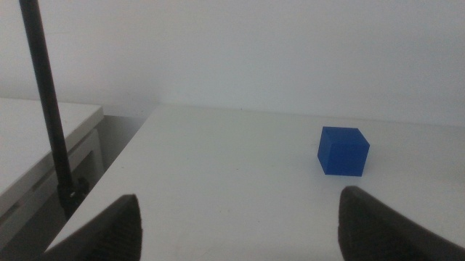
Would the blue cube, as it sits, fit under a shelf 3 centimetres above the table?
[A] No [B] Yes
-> [A]
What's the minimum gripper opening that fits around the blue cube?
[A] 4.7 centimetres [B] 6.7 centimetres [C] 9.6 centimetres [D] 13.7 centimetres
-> [B]
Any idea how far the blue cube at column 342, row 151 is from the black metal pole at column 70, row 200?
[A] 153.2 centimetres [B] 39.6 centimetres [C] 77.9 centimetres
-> [B]
